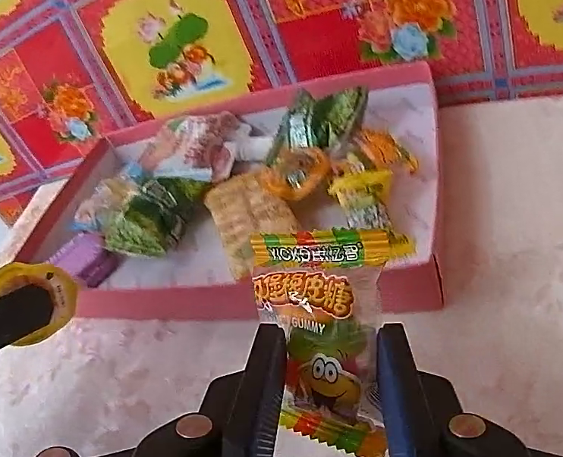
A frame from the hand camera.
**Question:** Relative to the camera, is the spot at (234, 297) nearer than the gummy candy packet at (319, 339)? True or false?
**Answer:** False.

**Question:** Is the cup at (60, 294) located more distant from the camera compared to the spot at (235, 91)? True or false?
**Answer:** False.

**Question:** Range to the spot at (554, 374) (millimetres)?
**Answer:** Approx. 146 millimetres.

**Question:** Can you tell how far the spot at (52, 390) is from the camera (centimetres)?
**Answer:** Approx. 23.9 centimetres.

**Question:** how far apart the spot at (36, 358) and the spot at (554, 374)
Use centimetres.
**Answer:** Approx. 28.7 centimetres.

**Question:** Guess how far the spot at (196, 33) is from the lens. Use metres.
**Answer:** Approx. 0.307 metres.

